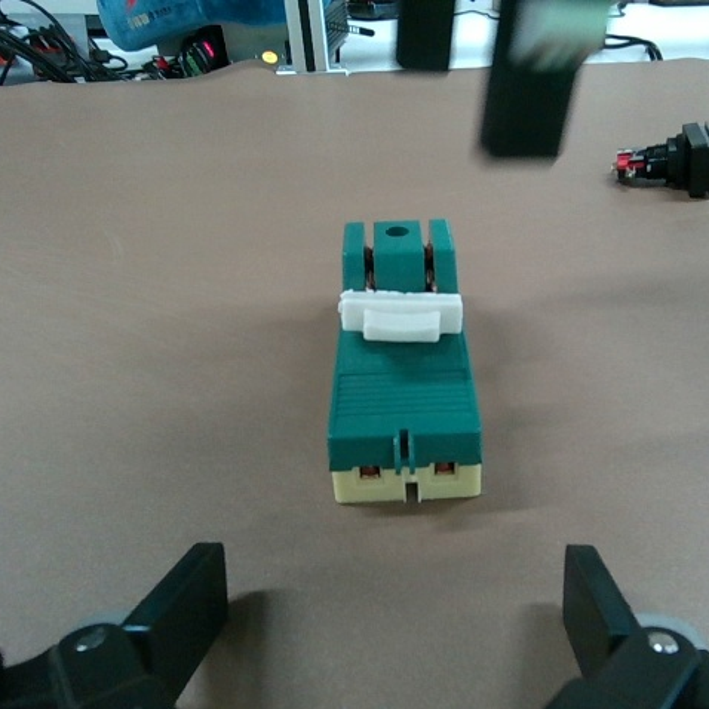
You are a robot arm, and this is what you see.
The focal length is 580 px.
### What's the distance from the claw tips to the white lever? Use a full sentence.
Distance from the claw tips to the white lever is estimated at 0.078m.

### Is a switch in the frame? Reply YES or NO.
YES

